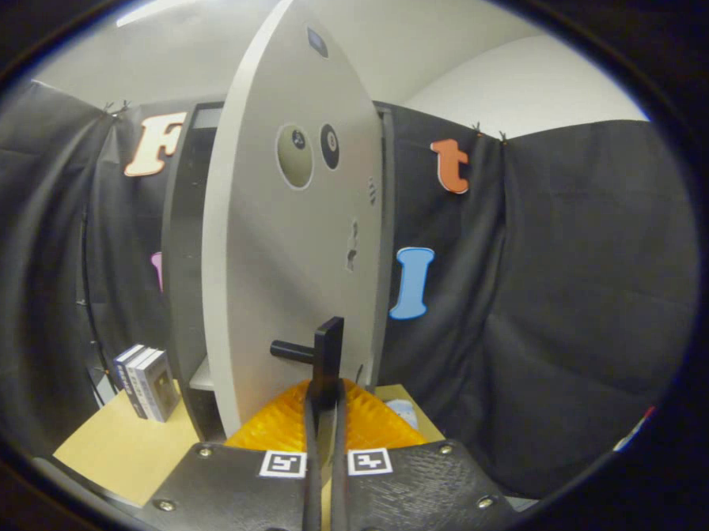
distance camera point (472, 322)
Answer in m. 0.789 m
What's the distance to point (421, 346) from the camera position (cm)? 75.3 cm
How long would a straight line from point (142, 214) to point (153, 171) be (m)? 0.134 m
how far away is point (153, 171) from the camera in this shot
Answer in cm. 47.2 cm
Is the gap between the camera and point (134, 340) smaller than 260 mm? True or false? false
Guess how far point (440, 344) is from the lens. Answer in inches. 30.1 in
